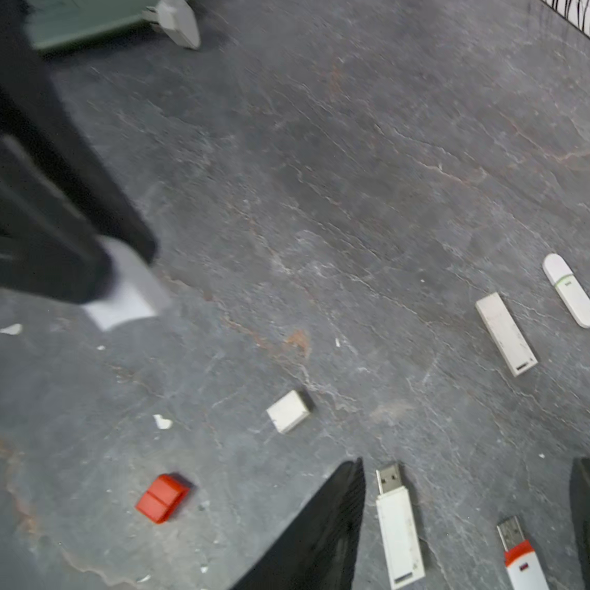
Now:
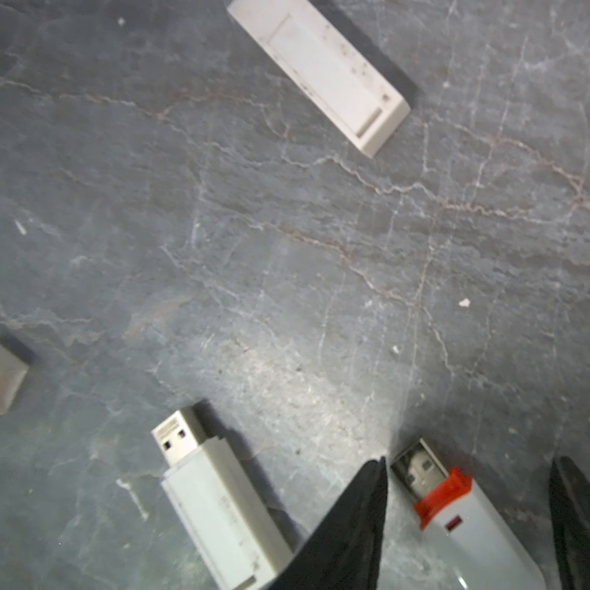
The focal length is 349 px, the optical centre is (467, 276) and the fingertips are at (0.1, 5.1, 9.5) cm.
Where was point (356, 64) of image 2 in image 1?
[522, 342]
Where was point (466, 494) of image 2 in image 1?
[532, 551]
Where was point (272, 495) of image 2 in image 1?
[422, 530]
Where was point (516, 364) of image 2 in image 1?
[560, 493]
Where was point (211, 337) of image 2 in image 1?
[417, 431]
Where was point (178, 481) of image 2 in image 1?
[385, 503]
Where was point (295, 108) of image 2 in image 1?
[487, 344]
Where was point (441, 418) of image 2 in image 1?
[521, 511]
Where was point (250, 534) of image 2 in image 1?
[417, 545]
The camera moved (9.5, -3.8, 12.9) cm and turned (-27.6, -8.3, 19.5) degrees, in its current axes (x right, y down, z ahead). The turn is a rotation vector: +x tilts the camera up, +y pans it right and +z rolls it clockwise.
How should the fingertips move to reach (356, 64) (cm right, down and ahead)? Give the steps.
Match in image 1: (522, 342)
Lens distortion: small
With the camera's turn undone = (522, 342) rotated by (27.6, 8.3, -19.5) degrees = (569, 138)
Parallax in x = 569 − 356 = 213 px
Pixels from centre = 569 − 467 = 102 px
Depth = (focal length × move right − pixels from centre × move ahead) ÷ parallax = (349 × 9.5 − 102 × 12.9) ÷ 213 = (3315.5 − 1315.8) ÷ 213 = 1999.7 ÷ 213 = 9.4 cm
Right of the camera ≈ -3.0 cm
Down from the camera ≈ -5.3 cm
Offset = (right, down, depth) − fingertips = (-3.0, -5.3, 9.4) − (0.1, 5.1, 9.5) = (-3.1, -10.4, -0.1) cm
Would closing now pinch that exact spot? no
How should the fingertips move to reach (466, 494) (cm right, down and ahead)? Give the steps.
Match in image 1: (532, 551)
Lens distortion: small, but non-square pixels can throw off triangulation
Depth ≈ 9.2 cm
Right of the camera ≈ 0.0 cm
Down from the camera ≈ 5.4 cm
Offset = (right, down, depth) − fingertips = (0.0, 5.4, 9.2) − (0.1, 5.1, 9.5) = (-0.1, 0.3, -0.3) cm
Would closing now pinch that exact spot? yes
